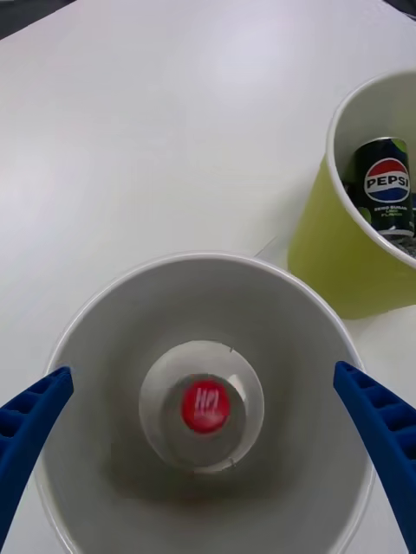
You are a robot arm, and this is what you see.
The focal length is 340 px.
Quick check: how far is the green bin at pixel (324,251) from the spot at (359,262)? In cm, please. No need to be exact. 5
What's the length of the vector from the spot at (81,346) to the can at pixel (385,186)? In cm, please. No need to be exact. 33
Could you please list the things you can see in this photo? I can see two round bins on a white surface, a bottle-like object with a red cap, dark Pepsi cans, and two blue gripper fingers.
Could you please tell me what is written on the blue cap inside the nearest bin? The cap in the nearest bin is actually red rather than blue, and it has white lettering that is hard to read clearly.
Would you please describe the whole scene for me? The view looks down into a round bin with a pale interior, where a clear or whitish object with a red top stands at the bottom. To the right is a yellow-green bin holding dark Pepsi cans, and both bins rest on a white surface. Blue gripper fingers are visible at the left and right edges.
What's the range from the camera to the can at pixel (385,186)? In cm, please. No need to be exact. 35
